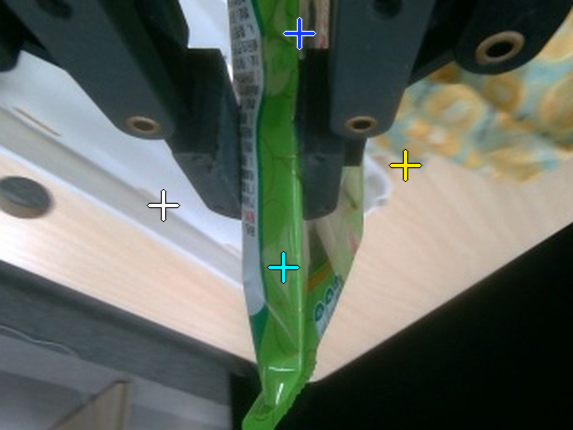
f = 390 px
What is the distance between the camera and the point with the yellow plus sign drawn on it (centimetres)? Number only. 43.3
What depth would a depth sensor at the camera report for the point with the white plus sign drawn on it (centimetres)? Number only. 40.3
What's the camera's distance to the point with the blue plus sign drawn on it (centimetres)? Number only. 8.5
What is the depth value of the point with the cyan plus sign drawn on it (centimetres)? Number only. 8.7
